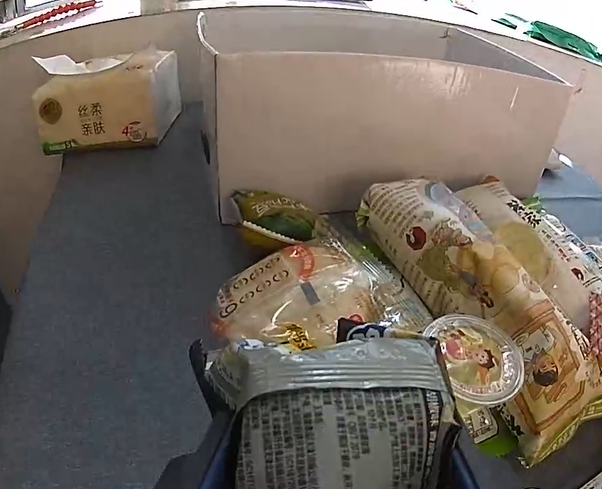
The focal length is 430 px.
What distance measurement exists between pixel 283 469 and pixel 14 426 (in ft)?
0.540

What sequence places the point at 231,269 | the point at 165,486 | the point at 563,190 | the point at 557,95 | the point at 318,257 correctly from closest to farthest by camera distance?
the point at 165,486
the point at 318,257
the point at 231,269
the point at 557,95
the point at 563,190

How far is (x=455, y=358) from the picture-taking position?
157mm

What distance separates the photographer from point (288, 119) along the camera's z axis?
254mm

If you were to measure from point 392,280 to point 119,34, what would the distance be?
42.8 cm

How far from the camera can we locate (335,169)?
288 mm

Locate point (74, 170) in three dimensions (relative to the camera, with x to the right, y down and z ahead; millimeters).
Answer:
(-214, -77, 360)

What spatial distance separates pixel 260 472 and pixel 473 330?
12.0 cm

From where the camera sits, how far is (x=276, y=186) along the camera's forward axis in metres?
0.284

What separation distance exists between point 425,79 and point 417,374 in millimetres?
219

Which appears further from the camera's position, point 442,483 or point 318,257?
point 318,257

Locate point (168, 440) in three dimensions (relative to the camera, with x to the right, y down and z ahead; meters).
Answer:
(-0.061, 0.085, 0.168)

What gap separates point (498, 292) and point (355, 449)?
0.122 meters

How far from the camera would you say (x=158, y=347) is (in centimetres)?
20.9

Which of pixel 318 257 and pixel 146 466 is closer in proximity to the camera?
pixel 146 466

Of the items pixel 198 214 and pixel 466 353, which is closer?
pixel 466 353

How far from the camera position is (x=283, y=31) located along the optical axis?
39.9 cm

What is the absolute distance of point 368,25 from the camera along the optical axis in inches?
16.34

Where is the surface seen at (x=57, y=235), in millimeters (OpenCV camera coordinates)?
(-182, -13, 282)

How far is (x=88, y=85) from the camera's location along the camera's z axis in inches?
13.39

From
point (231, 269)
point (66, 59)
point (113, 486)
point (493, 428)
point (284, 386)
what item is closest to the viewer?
point (284, 386)

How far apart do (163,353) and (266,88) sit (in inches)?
6.21

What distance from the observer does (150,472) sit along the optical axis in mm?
155
